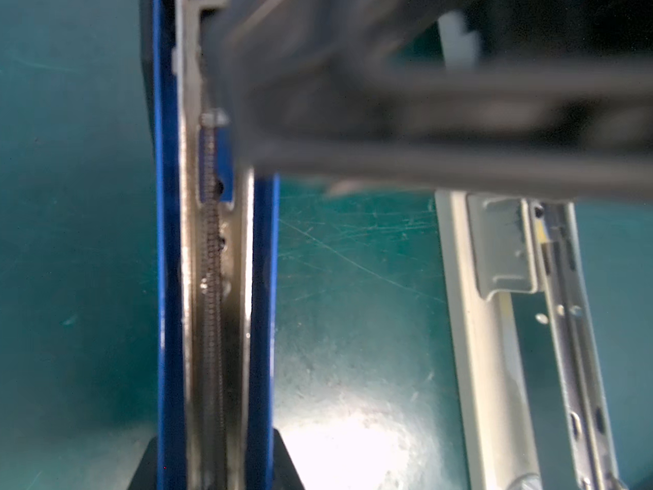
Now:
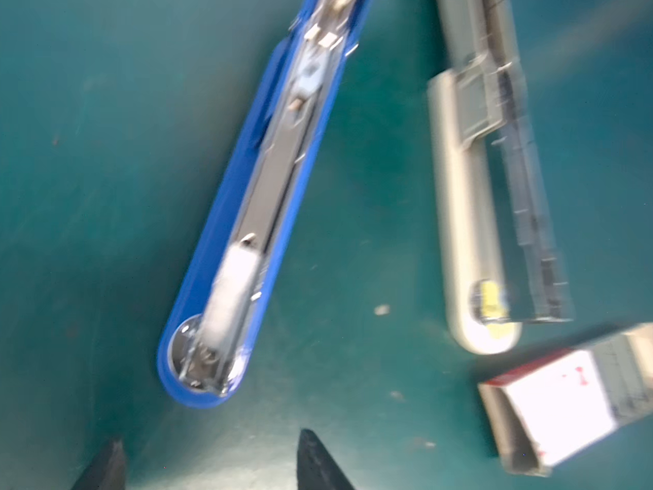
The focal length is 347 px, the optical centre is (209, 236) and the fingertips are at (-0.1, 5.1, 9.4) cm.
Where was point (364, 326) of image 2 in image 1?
out of view
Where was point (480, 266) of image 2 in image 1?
[516, 460]
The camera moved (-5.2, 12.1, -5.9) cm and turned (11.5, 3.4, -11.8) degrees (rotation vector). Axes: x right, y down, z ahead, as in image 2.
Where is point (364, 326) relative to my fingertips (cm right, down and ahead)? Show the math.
Same point in image 1: out of view, so can't triangulate
Depth ≈ 16.6 cm
Right of the camera ≈ 7.4 cm
Down from the camera ≈ 4.0 cm
From the fingertips = (right, down, depth) - fingertips = (7.4, 4.0, 16.6) - (-0.1, 5.1, 9.4) = (7.5, -1.1, 7.2) cm
Would closing now pinch that exact spot? no
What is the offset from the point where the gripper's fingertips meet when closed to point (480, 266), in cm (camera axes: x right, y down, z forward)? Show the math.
Same point in image 1: (516, 460)
Lens distortion: small
Corrected for the turn = (516, 460) rotated by (-11.5, -3.4, 11.8) degrees = (469, 629)
Parallax in y = 629 - 266 = 363 px
Pixels from centre = 629 - 236 = 393 px
Depth = (focal length × move down - pixels from centre × move ahead) / parallax = (347 × 12.1 - 393 × (-5.9)) / 363 = (4198.7 - (-2318.7)) / 363 = 6517.4 / 363 = 18.0 cm
Right of the camera ≈ 14.1 cm
Down from the camera ≈ 1.4 cm
From the fingertips = (right, down, depth) - fingertips = (14.1, 1.4, 18.0) - (-0.1, 5.1, 9.4) = (14.2, -3.7, 8.6) cm
Would closing now pinch that exact spot? no
